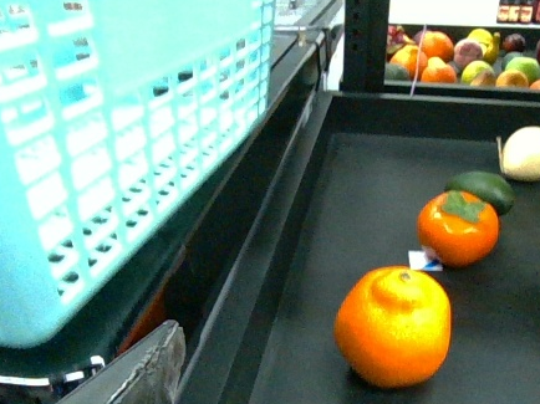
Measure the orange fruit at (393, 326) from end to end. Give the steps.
Real size ≈ 9.9 cm
Endpoints: (393, 266), (393, 388)
Apparent size = 388 − 266 = 122 px
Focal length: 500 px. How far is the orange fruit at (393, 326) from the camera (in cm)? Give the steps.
Depth = focal length × real size / apparent size = 500 × 9.9 / 122 = 40.6 cm
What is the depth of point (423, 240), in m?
0.579
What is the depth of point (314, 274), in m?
0.559
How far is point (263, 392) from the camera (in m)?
0.413
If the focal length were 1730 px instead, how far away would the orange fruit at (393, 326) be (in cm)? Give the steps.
Depth = focal length × real size / apparent size = 1730 × 9.9 / 122 = 140.4 cm
